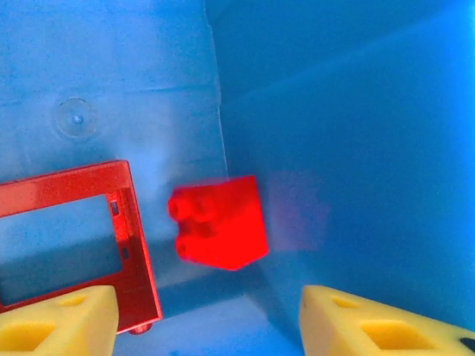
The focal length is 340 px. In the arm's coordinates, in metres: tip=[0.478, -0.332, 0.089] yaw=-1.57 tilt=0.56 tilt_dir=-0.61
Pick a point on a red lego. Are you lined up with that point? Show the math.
Red lego: pixel (217, 215)
Spot straight below the gripper: (162, 257)
Gap right in the image ≈ 0.015 m
Gap up in the image ≈ 0.021 m
Image right, in the arm's axes = (cos(yaw), sin(yaw)) = (cos(-1.57), sin(-1.57)) = (0.001, -1.000)
Image up, in the arm's axes = (-sin(yaw), cos(yaw)) = (1.000, 0.001)
Move = gap right × image right + gap up × image up = 0.015 × (0.001, -1.000) + 0.021 × (1.000, 0.001) = (0.021, -0.015) m
Target = tip + move = (0.478, -0.332) + (0.021, -0.015) = (0.499, -0.347) m
Length of the move = √(0.021² + (-0.015)²) = 0.026 m
Lined up (within 0.02 m)? 0.026 ≥ 0.02, so no
